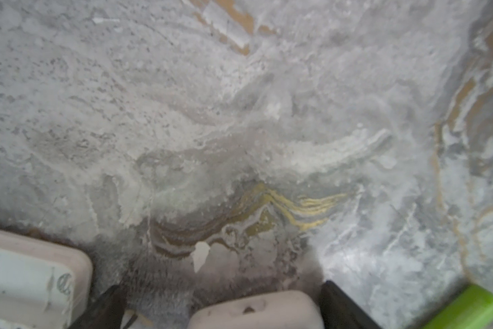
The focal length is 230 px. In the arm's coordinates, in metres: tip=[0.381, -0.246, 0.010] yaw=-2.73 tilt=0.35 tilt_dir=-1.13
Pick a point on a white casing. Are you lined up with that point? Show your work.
White casing: at (268, 326)
Spot straight below the gripper: (218, 298)
Error right in the picture ≈ 0.018 m
Error up in the picture ≈ 0.000 m
Picture right, in the arm's axes = (cos(yaw), sin(yaw)) = (cos(-2.73), sin(-2.73)) = (-0.916, -0.400)
Picture up, in the arm's axes = (-sin(yaw), cos(yaw)) = (0.400, -0.916)
Move = error right · picture right + error up · picture up = 0.018 · (-0.916, -0.400) + 0.000 · (0.400, -0.916) = (-0.016, -0.007) m
Target = tip + move = (0.381, -0.246) + (-0.016, -0.007) = (0.365, -0.253) m
Length of the move = √((-0.016)² + (-0.007)²) = 0.017 m
Lined up (within 0.02 m)? 0.017 < 0.02, so yes
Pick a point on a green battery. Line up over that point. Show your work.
Green battery: at (476, 307)
Spot straight below the gripper: (218, 298)
Error right in the picture ≈ 0.103 m
Error up in the picture ≈ 0.000 m
Picture right, in the arm's axes = (cos(yaw), sin(yaw)) = (cos(-2.73), sin(-2.73)) = (-0.916, -0.400)
Picture up, in the arm's axes = (-sin(yaw), cos(yaw)) = (0.400, -0.916)
Move = error right · picture right + error up · picture up = 0.103 · (-0.916, -0.400) + 0.000 · (0.400, -0.916) = (-0.094, -0.041) m
Target = tip + move = (0.381, -0.246) + (-0.094, -0.041) = (0.287, -0.287) m
Length of the move = √((-0.094)² + (-0.041)²) = 0.103 m
Lined up before the move (within 0.02 m)? 0.103 ≥ 0.02, so no
